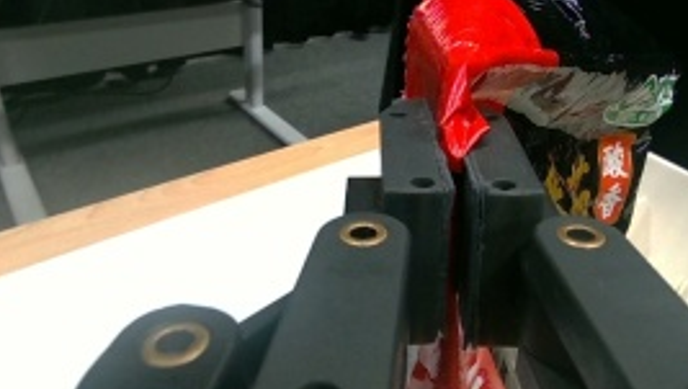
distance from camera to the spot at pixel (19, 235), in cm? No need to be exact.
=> 45 cm
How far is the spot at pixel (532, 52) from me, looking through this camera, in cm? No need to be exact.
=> 10 cm
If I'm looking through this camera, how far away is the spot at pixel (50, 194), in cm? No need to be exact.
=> 158 cm
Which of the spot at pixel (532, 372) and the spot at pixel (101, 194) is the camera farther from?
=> the spot at pixel (101, 194)
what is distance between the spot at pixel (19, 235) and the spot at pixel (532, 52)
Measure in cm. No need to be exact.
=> 45 cm
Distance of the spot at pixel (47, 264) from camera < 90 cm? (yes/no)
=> yes
